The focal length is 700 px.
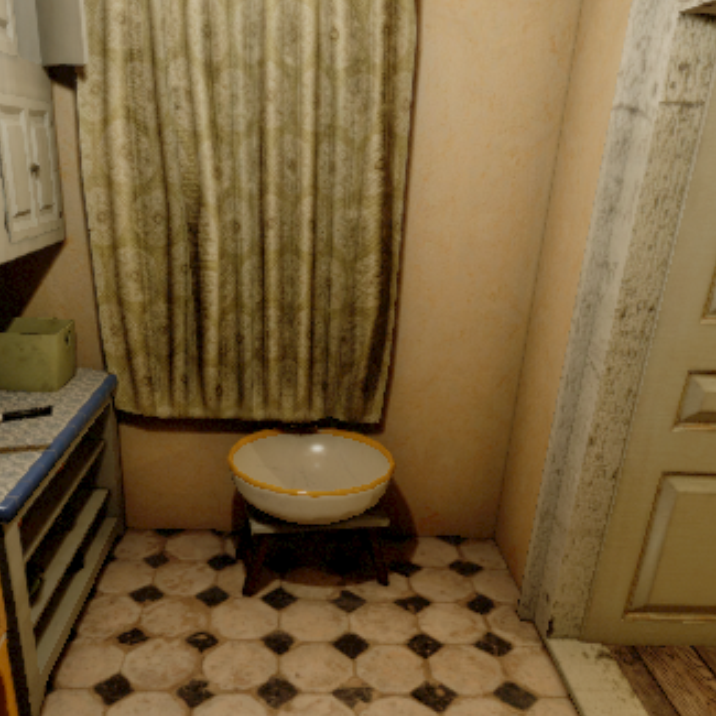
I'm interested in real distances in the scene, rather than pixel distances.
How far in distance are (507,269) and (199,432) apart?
60.7 inches

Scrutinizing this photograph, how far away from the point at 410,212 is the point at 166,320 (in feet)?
3.63

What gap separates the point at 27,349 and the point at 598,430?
2.12m

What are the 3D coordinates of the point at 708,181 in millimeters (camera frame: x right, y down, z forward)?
(1016, -494, 2220)

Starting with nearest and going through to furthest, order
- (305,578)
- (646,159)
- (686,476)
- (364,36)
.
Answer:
(646,159)
(686,476)
(364,36)
(305,578)

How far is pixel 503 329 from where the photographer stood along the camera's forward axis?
3.19m

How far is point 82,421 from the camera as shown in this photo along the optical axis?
2496mm

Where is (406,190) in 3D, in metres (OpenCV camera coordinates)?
(0.19, -0.65, 3.00)

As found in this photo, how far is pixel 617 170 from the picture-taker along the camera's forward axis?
2.37 meters

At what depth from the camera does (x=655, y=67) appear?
87.7 inches

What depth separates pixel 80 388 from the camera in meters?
2.79

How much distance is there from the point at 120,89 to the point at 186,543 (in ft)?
6.29

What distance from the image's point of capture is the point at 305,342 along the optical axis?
302 centimetres

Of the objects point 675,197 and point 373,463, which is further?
point 373,463

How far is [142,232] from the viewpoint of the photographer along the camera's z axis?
2.90m

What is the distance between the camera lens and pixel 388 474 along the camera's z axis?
2.78m

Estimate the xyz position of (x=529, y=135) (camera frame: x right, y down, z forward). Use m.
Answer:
(0.67, -0.85, 2.99)

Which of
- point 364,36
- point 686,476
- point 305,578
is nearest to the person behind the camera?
point 686,476

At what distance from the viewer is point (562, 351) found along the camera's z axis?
277cm

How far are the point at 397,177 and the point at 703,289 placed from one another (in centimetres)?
119

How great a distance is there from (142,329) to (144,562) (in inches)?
40.7

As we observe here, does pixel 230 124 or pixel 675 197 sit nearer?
pixel 675 197
